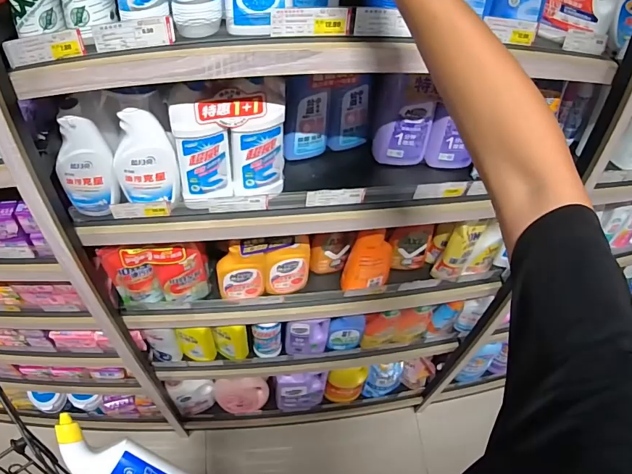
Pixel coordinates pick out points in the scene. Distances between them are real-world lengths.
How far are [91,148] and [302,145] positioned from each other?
359 mm

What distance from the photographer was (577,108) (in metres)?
0.810

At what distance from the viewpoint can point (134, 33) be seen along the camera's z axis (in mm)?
447

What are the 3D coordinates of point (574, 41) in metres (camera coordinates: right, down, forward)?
(0.397, -0.275, 0.539)

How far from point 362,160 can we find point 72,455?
26.24 inches

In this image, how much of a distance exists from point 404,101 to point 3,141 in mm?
597

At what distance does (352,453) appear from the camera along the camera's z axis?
4.976 feet

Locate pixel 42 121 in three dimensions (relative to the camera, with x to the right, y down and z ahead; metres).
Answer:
(-0.408, -0.169, 0.564)

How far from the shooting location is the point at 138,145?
1.941 ft

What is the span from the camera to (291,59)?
1.585ft

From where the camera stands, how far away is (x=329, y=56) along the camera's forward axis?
0.483 metres

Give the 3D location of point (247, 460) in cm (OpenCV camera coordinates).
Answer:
(-22.7, 82.1, 147.5)

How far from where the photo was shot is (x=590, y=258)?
0.241 metres

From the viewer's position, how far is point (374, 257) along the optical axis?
35.25 inches

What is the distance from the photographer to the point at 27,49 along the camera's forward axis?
425mm
